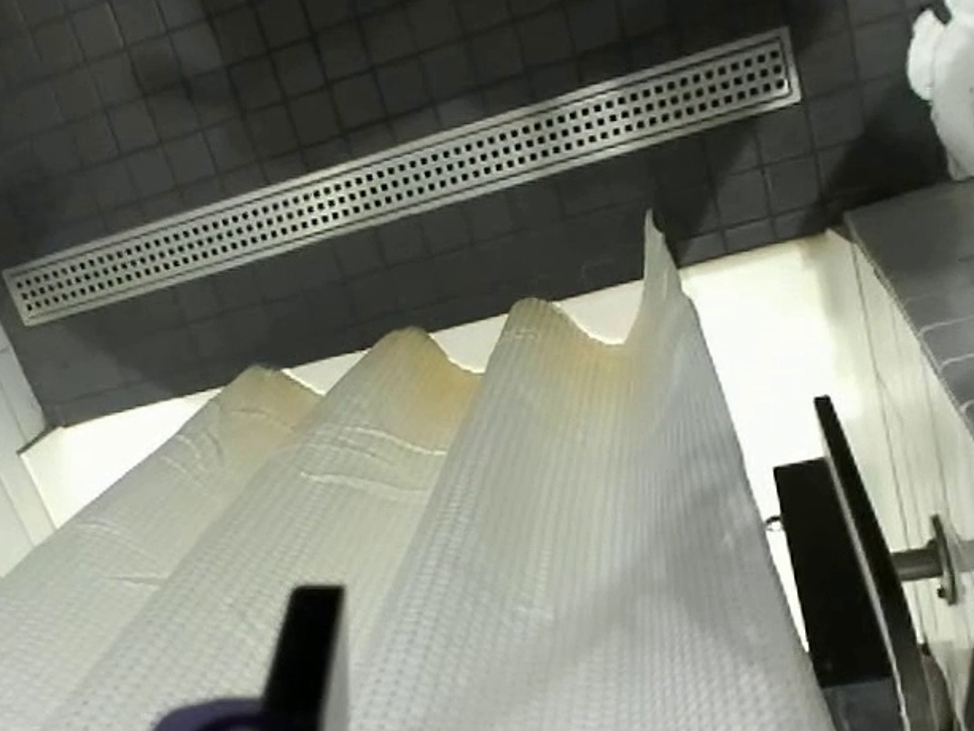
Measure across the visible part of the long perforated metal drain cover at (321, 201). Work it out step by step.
Physical size ≈ 94.4 cm
Opposite edges: (12, 292), (792, 64)
Size in the image = √((792 - 12)² + (292 - 64)²) = 813 px
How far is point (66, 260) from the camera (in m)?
1.418
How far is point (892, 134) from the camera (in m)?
1.140
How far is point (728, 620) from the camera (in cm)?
56.2
